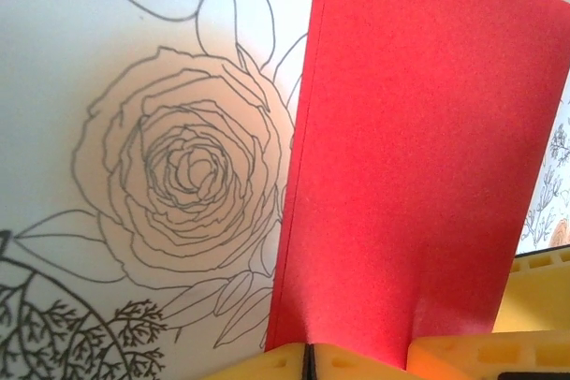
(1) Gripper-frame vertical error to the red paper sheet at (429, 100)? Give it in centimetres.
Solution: Move 6.0 centimetres up.
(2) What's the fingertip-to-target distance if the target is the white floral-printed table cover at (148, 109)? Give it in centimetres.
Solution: About 6.9 centimetres straight-line.
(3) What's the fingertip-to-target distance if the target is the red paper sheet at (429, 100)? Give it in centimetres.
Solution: About 7.4 centimetres straight-line.
